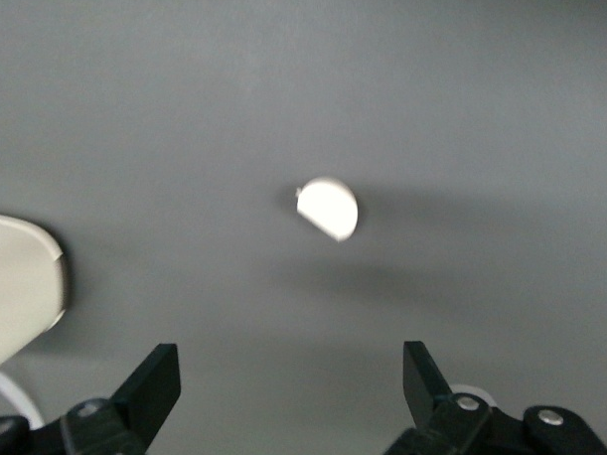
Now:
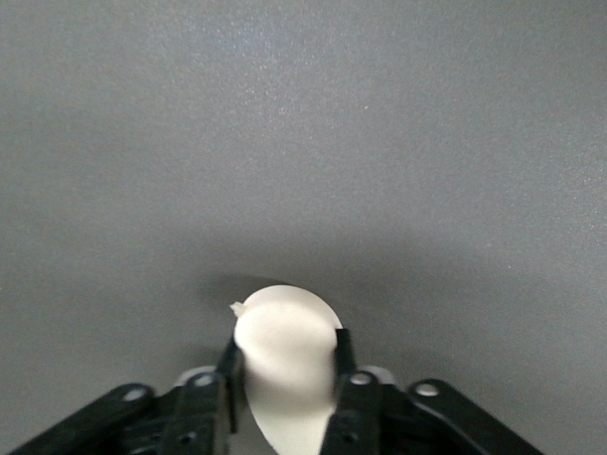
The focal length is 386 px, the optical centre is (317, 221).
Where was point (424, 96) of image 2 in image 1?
[359, 86]
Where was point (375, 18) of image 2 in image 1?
[331, 59]
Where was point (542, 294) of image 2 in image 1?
[428, 156]
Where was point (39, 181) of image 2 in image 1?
[214, 158]
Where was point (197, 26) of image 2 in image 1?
[261, 80]
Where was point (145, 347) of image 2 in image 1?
[271, 216]
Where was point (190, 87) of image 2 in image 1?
[264, 106]
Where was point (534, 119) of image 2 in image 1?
[407, 83]
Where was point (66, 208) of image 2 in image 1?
[227, 167]
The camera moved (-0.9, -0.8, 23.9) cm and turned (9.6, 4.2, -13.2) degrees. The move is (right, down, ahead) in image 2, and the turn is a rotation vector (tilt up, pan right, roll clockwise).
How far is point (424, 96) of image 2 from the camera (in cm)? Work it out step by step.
In image 1: (359, 86)
Lens distortion: small
Without the rotation = (359, 86) rotated by (-9.6, -4.2, 13.2) degrees = (351, 165)
Shift in x = 351 - 424 = -73 px
Pixels from centre = 351 - 317 = 34 px
Depth = (focal length * move right - pixels from centre * move ahead) / shift = (386 * (-0.9) - 34 * 23.9) / (-73) = (-347.4 - 812.6) / (-73) = -1160 / (-73) = 15.9 cm
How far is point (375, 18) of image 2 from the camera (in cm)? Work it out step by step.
In image 1: (331, 59)
Lens distortion: small
Without the rotation = (331, 59) rotated by (-9.6, -4.2, 13.2) degrees = (330, 134)
Shift in y = 134 - 18 = 116 px
Pixels from centre = 134 - 221 = -87 px
Depth = (focal length * move down - pixels from centre * move ahead) / shift = (386 * (-0.8) - (-87) * 23.9) / 116 = (-308.8 - (-2079.3)) / 116 = 1770.5 / 116 = 15.3 cm
